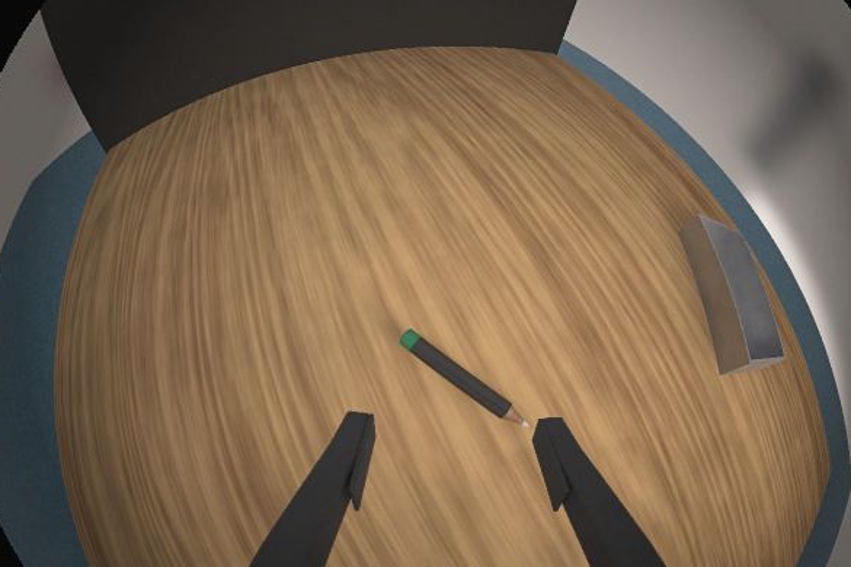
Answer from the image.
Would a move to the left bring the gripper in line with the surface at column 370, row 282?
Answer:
yes
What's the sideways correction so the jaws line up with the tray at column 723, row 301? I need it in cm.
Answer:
right by 30.7 cm
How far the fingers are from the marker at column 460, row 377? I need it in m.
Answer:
around 0.087 m
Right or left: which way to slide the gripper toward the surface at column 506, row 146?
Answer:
right
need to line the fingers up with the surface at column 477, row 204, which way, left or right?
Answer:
right
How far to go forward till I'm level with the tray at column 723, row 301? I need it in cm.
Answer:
around 14.1 cm
